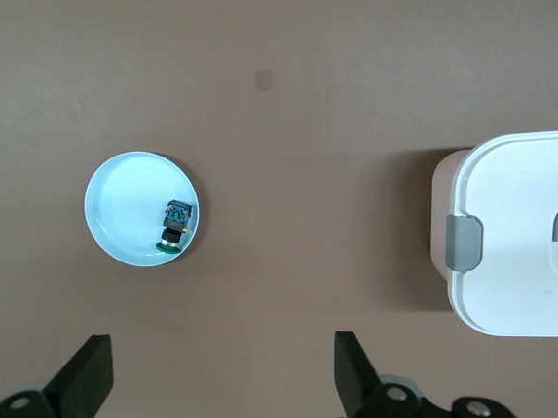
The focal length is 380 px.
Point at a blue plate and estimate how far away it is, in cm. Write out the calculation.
Pixel: (125, 203)
Edge pixels: (84, 209), (199, 209)
Size in pixels = 199 − 84 = 115 px
True size ≈ 18.6 cm
Depth = focal length × true size ÷ size in pixels = 380 × 18.6 ÷ 115 = 61.5 cm
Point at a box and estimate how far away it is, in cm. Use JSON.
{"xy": [509, 242], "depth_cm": 42.0}
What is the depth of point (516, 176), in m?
0.408
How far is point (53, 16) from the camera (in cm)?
57.1
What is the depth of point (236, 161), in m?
0.584
